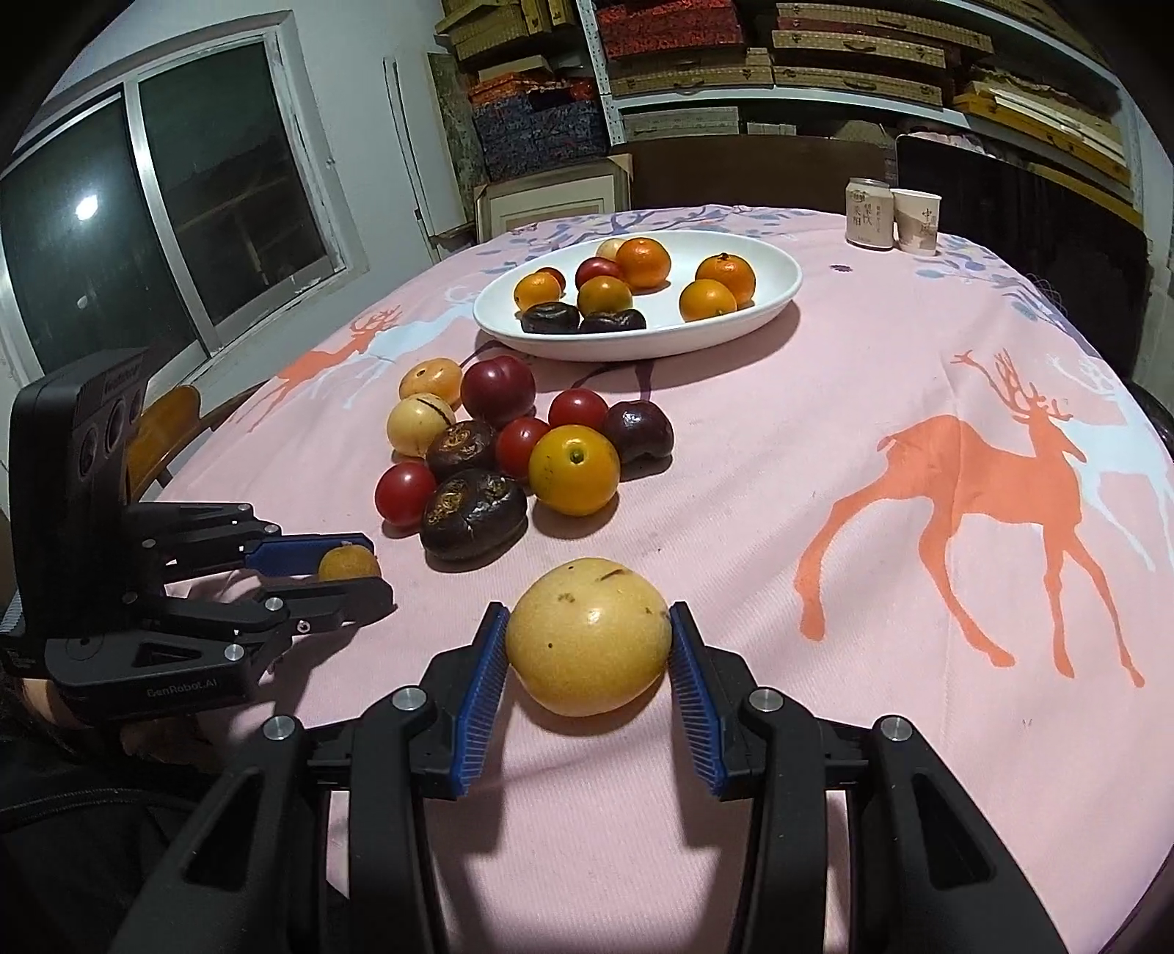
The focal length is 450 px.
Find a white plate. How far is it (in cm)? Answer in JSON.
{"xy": [666, 336], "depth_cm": 23.2}
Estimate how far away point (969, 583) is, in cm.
12.3
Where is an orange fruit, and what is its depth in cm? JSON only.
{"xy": [731, 269], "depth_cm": 27.2}
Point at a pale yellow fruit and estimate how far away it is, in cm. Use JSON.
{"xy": [588, 634], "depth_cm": 9.7}
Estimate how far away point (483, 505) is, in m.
0.175
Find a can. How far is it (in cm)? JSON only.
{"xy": [870, 200], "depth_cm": 37.6}
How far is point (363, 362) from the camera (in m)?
0.382
